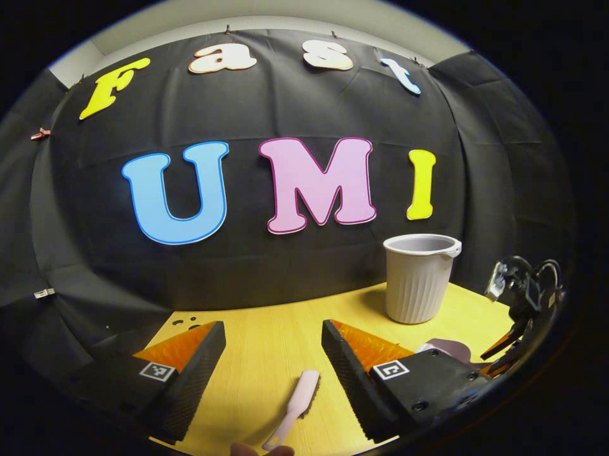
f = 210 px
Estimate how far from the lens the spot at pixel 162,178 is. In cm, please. About 42.1 cm
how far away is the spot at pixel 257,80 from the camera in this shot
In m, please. About 0.455 m
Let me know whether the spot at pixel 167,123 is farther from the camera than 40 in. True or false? False
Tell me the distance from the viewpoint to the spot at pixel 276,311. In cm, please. About 60.6 cm
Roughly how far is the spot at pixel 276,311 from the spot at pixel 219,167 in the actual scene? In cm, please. About 52.5 cm
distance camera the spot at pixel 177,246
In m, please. About 0.471 m
